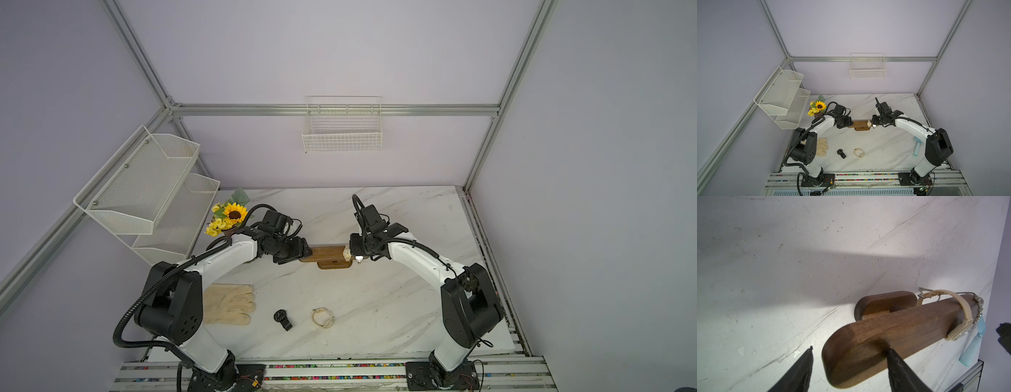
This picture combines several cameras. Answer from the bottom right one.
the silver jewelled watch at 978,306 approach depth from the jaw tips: 7.3 centimetres
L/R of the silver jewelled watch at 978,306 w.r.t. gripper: right
